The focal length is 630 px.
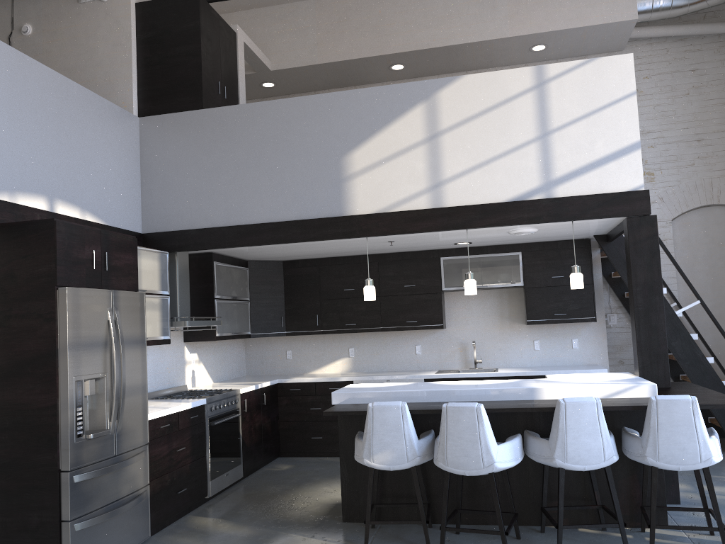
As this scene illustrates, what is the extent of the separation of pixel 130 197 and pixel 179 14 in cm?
182

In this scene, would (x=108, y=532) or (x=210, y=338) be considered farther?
(x=210, y=338)

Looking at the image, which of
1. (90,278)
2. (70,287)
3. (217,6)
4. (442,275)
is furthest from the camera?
(217,6)

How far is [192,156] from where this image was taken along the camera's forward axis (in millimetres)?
5745

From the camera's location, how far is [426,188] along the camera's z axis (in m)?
5.26

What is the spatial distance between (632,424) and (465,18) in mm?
4981

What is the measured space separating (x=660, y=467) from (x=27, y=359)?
3862 mm

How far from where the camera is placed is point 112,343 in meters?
4.09

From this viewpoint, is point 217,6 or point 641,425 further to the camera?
point 217,6

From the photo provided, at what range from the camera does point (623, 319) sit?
24.3 ft

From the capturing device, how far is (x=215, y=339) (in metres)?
6.40

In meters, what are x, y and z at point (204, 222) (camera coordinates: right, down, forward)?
(-1.43, -0.53, 5.68)

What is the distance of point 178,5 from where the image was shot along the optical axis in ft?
19.4

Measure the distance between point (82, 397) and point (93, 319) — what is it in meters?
0.49

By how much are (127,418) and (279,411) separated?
3030mm

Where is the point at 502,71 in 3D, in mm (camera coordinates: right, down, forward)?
(1155, -1732, 5184)

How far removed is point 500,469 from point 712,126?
5610mm

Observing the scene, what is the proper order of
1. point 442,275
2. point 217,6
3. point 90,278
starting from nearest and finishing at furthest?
point 90,278, point 442,275, point 217,6

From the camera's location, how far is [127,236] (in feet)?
14.8

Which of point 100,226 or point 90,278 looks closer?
point 90,278

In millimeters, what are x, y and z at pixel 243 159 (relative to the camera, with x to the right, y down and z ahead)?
(-1071, -1094, 5636)

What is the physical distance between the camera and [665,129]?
24.4 feet

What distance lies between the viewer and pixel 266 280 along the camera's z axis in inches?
294
